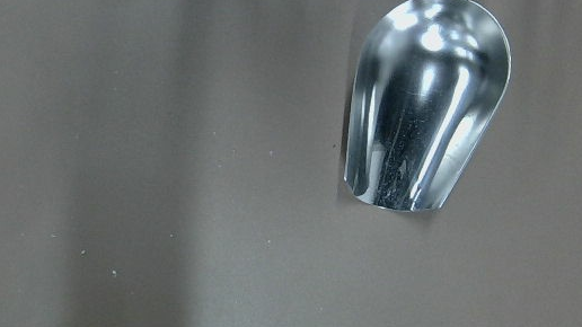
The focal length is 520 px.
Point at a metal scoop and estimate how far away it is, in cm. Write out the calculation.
Location: (430, 116)
Edge pixels: (385, 16), (508, 79)
Span in the image = √((508 − 385)² + (79 − 16)²) = 138 px
Physical span ≈ 8.9 cm
Depth = focal length × physical span / span in the image = 520 × 8.9 / 138 = 33.5 cm
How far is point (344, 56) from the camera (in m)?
0.374
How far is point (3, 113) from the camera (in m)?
0.374
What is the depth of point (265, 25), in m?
0.374
